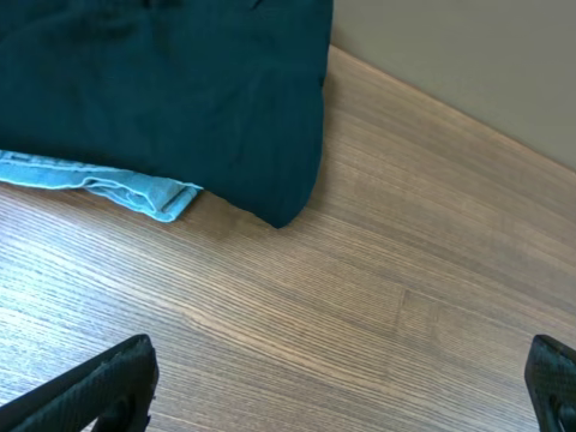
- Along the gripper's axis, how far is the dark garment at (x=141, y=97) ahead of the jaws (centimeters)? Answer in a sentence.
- Projected onto the approach axis, the distance from the fingertips to the dark garment at (x=141, y=97) comes to 21.2 centimeters.
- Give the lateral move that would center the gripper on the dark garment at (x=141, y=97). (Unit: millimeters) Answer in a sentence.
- The left/right gap between the gripper fingers and the dark garment at (x=141, y=97) measures 145 millimeters left.
